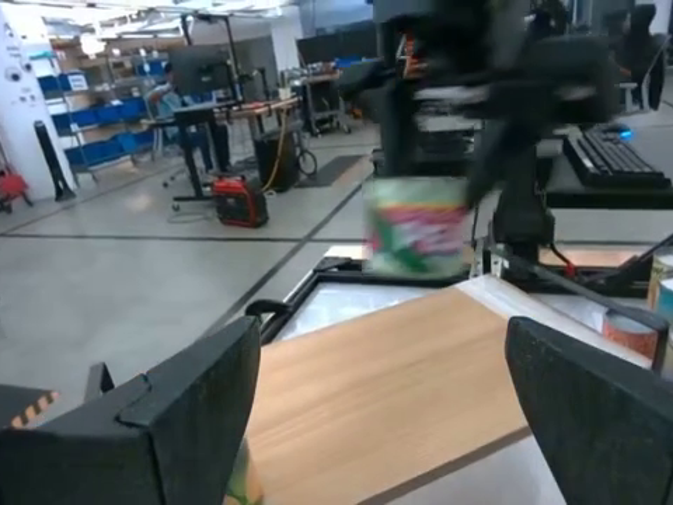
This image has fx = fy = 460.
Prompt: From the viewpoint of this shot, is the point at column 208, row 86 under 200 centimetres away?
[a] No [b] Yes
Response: [a] No

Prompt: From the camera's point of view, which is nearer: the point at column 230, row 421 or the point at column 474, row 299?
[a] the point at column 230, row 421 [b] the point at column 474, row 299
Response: [a] the point at column 230, row 421

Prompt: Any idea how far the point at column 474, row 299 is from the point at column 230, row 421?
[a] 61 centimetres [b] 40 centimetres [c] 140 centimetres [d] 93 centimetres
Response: [b] 40 centimetres

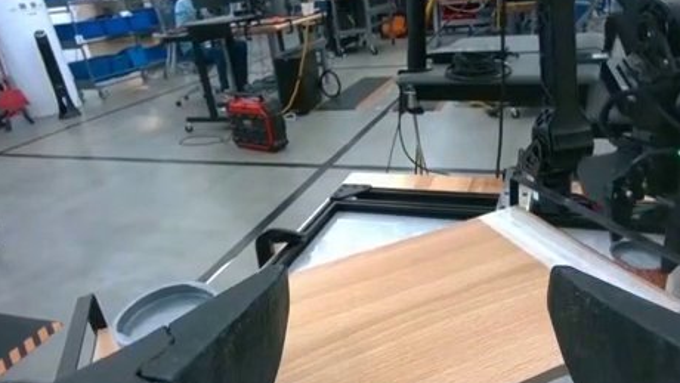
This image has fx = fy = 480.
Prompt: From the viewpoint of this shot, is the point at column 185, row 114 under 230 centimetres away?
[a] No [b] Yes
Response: [a] No

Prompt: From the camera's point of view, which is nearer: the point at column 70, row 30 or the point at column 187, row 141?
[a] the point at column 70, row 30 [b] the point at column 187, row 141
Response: [b] the point at column 187, row 141

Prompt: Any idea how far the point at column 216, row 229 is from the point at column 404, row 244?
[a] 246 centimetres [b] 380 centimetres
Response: [a] 246 centimetres

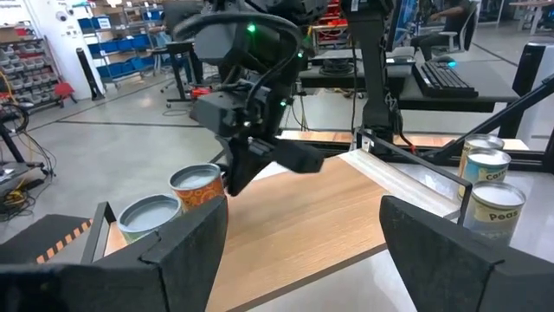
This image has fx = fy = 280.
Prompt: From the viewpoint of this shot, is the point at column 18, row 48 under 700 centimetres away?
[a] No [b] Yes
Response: [b] Yes

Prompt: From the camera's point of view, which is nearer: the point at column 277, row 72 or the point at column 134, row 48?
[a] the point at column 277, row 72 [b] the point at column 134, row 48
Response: [a] the point at column 277, row 72

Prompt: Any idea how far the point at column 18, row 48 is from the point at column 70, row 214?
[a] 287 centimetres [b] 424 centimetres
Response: [b] 424 centimetres

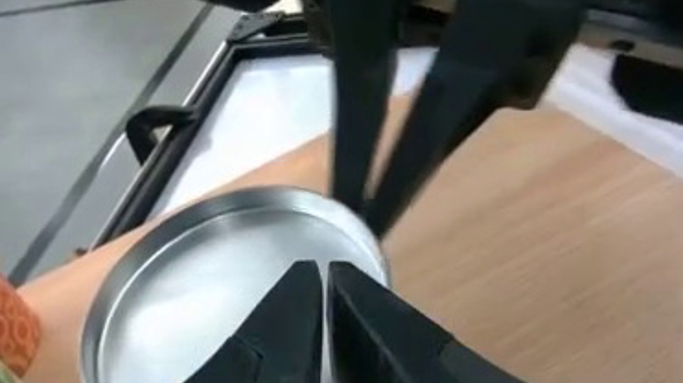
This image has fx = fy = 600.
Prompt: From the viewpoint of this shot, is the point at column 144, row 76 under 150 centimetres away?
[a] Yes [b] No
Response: [b] No

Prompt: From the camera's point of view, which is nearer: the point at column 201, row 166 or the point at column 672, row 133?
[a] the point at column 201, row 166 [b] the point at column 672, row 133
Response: [b] the point at column 672, row 133

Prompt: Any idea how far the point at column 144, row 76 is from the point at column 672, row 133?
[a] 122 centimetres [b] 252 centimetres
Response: [b] 252 centimetres

